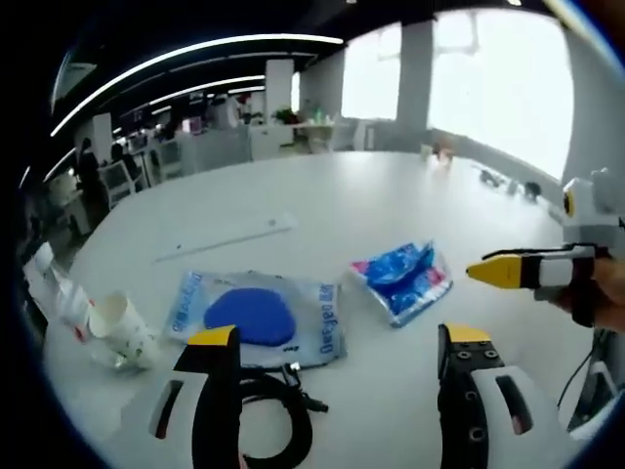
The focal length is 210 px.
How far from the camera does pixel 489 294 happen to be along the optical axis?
248 millimetres

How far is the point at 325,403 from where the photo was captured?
0.147 meters

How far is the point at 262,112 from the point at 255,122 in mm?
612

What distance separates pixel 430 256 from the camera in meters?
0.278

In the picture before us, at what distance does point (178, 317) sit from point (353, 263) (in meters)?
0.244

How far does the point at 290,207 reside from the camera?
45.2 centimetres

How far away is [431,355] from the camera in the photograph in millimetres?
184

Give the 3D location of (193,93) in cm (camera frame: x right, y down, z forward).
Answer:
(-196.8, -208.7, 187.4)

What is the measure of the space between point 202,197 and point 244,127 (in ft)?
2.288

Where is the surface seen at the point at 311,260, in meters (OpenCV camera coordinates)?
(-0.032, 0.030, 0.311)

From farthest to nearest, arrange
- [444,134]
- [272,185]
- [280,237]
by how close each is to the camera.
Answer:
[444,134], [272,185], [280,237]

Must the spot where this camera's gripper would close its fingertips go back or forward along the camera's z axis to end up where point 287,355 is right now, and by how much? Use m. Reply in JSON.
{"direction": "forward", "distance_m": 0.056}

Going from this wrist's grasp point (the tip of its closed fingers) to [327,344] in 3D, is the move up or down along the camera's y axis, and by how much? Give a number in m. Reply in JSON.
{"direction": "down", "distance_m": 0.052}

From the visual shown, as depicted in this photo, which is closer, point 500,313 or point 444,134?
point 500,313

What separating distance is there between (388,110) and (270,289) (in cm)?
320.7

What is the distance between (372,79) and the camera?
258.6 centimetres

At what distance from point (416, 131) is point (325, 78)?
2987mm

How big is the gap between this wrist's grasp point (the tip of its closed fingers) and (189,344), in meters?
0.084

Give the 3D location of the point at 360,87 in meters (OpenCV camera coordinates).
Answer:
(0.496, -2.683, 2.895)

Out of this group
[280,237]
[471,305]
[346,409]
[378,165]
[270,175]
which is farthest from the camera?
[378,165]

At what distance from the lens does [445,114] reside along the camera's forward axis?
1.792 metres

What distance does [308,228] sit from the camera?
38.4 cm

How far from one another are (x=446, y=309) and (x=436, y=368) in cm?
9.0

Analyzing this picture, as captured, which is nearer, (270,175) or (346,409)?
(346,409)

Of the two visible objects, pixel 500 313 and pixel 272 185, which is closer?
pixel 500 313

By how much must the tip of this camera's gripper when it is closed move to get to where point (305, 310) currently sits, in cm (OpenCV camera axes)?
(-2.8, 2.7, 9.8)

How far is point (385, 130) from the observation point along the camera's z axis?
2.405 m
